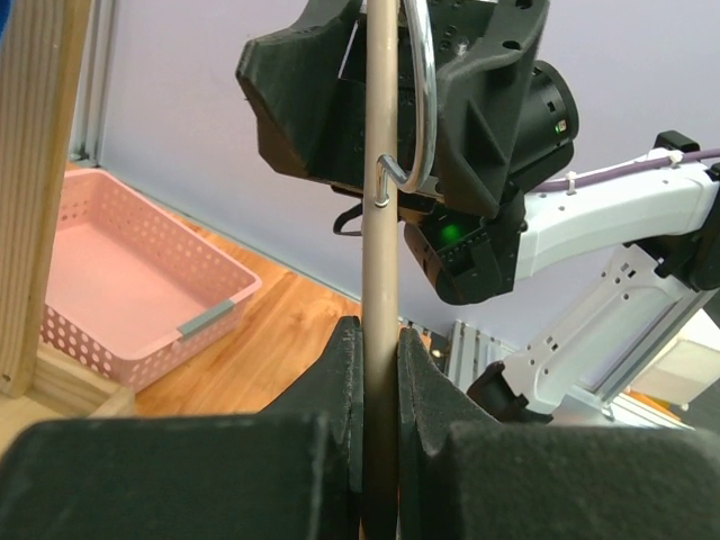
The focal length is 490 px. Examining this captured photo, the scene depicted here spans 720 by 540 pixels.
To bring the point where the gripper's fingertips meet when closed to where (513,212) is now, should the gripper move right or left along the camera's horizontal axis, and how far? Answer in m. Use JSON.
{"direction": "right", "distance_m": 0.094}

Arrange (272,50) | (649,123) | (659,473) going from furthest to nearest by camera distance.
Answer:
(649,123)
(272,50)
(659,473)

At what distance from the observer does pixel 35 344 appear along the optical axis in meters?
0.44

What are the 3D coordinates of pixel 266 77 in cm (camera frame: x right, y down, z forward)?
(-2.7, -5.7, 14.5)

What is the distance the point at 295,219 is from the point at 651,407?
763 mm

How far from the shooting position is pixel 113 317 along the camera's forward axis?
1.928ft

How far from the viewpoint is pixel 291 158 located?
0.19m

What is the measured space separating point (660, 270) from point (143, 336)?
553mm

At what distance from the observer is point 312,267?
90.6cm

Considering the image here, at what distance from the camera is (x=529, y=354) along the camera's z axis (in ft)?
1.69

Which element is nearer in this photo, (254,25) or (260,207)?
(254,25)

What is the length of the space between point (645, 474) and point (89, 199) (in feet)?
2.52

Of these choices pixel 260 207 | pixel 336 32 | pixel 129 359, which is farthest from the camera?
pixel 260 207

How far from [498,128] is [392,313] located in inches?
4.11

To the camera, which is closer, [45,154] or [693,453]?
[693,453]

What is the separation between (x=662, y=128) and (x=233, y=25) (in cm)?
64.7

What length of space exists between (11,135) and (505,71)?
317 millimetres

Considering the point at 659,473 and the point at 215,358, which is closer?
the point at 659,473

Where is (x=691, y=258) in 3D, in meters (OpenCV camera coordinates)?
(0.291, -0.010, 0.407)

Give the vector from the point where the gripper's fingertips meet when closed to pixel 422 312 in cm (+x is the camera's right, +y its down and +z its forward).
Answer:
(10.6, 5.6, 72.6)

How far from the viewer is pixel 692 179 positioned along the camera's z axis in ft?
1.23

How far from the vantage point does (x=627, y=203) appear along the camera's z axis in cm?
36.0

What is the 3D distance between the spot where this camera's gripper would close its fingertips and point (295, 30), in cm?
10.4

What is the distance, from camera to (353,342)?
12.1 centimetres

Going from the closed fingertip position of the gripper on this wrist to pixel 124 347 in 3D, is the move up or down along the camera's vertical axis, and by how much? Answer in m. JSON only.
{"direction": "down", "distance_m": 0.067}

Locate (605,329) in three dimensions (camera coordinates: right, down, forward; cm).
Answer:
(24.0, 5.8, 45.8)

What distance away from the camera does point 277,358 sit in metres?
0.63
